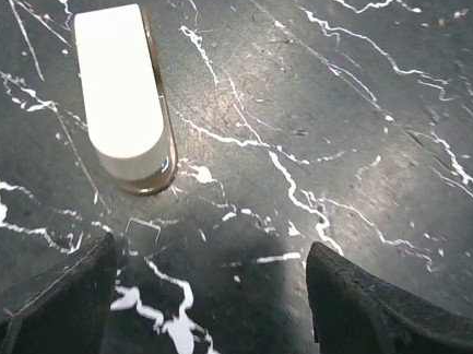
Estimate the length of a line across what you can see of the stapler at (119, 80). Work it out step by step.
Physical span ≈ 6.6 cm
Endpoints: (104, 9), (144, 195)
Span in pixels = √((144 − 104)² + (195 − 9)²) = 190 px
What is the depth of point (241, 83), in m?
0.173
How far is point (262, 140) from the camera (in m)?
0.172
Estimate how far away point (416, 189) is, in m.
0.175
